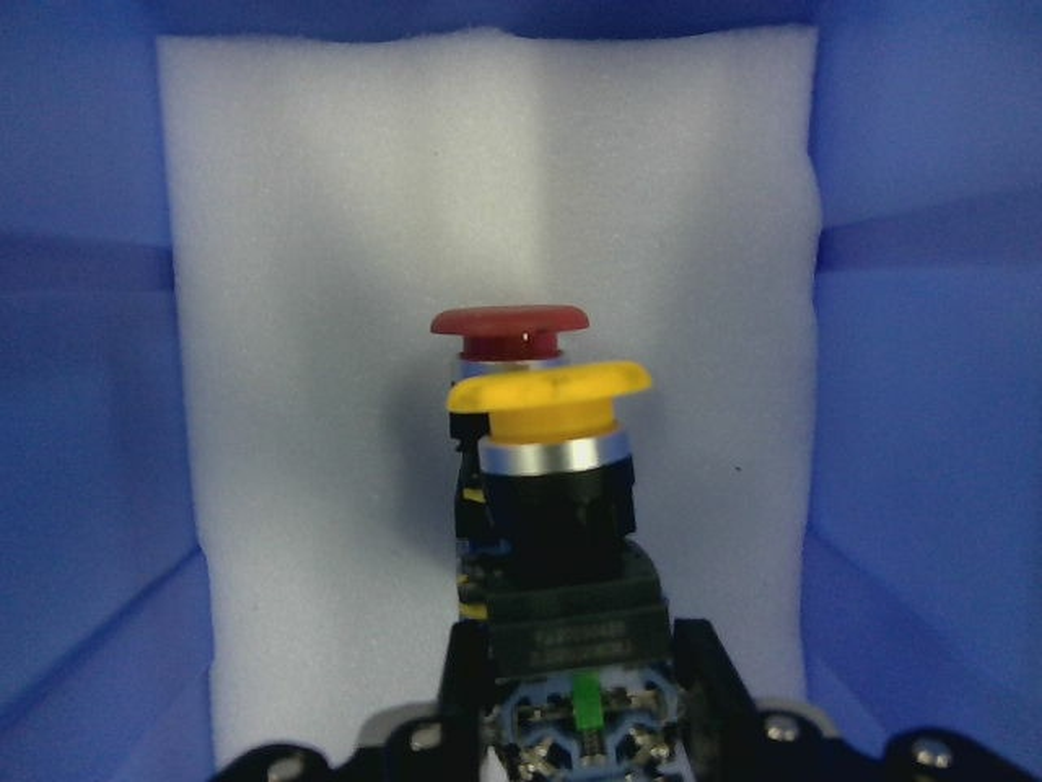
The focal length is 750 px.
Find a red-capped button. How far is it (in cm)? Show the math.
Location: (497, 333)
Endpoints: (509, 307), (510, 361)
Span in the image = √((510 - 509)² + (361 - 307)²) = 54 px
Physical span ≈ 1.3 cm
Depth = focal length × physical span / span in the image = 750 × 1.3 / 54 = 18.1 cm
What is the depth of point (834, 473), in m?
0.207
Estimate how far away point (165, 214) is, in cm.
20.5
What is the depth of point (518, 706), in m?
0.141
